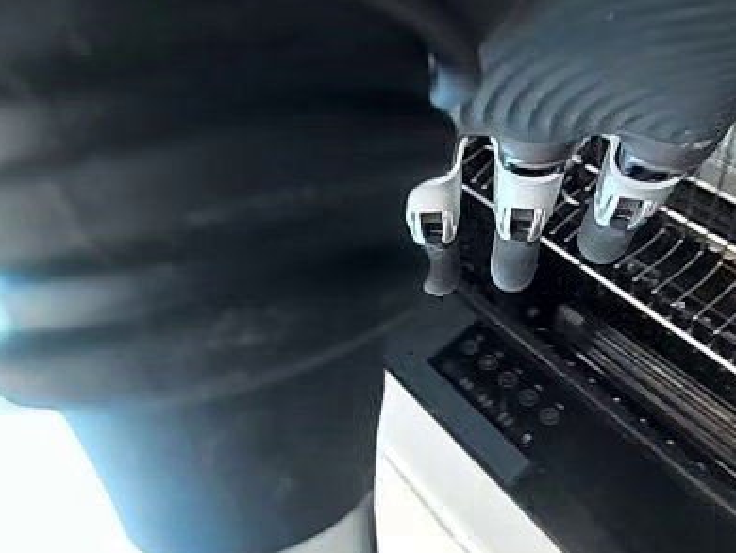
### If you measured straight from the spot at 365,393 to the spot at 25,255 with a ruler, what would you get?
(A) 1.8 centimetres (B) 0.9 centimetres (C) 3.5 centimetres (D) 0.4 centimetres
(C) 3.5 centimetres

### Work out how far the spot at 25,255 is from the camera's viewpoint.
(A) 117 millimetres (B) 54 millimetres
(B) 54 millimetres

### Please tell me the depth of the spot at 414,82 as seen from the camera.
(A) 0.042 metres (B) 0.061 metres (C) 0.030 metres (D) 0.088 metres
(B) 0.061 metres

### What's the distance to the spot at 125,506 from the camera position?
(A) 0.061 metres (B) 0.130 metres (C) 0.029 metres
(A) 0.061 metres

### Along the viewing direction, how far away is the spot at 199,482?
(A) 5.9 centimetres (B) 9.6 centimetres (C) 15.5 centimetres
(A) 5.9 centimetres

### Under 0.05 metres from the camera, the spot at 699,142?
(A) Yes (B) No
(B) No

